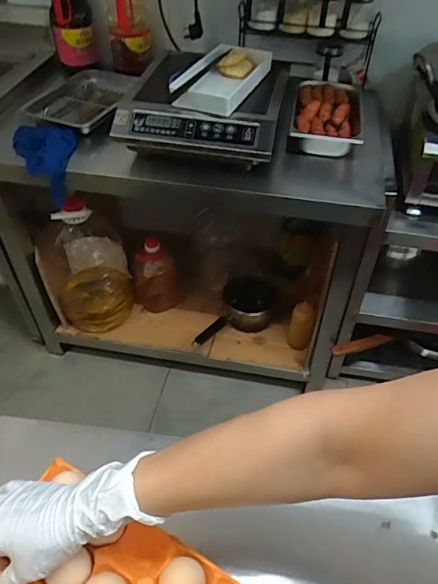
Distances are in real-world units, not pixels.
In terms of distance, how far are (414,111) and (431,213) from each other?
0.862ft

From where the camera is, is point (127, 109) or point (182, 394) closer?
point (127, 109)

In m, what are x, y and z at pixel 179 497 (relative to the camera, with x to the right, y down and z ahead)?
(-0.029, 0.154, 0.347)

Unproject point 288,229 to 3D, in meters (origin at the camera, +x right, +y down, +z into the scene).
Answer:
(0.226, -0.201, 1.531)

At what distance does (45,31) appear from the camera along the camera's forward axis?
1396 mm

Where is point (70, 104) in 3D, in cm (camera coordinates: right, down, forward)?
(-36.7, -46.2, 119.7)

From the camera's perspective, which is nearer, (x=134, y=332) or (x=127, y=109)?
(x=127, y=109)

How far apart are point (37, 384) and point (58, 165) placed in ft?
2.626

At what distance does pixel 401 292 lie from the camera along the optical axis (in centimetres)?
146.0

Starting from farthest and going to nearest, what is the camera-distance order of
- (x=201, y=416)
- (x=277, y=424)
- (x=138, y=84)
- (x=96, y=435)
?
(x=201, y=416) → (x=138, y=84) → (x=96, y=435) → (x=277, y=424)

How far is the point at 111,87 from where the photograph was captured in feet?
4.228

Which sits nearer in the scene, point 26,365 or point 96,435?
point 96,435

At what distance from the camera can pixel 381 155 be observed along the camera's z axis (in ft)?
3.573

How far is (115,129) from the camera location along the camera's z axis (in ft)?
3.329

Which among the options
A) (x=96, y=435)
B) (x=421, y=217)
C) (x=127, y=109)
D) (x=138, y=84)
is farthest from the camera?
(x=138, y=84)

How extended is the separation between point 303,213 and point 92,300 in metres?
0.783

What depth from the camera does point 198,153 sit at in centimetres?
100.3

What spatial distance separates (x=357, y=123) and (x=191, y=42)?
1.651ft

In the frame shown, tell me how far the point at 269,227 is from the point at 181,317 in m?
0.408

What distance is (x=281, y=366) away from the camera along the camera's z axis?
4.648 ft

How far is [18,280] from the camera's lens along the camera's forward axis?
1442mm

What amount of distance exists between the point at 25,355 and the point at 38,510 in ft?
4.234

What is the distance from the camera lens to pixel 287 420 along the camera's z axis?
321mm
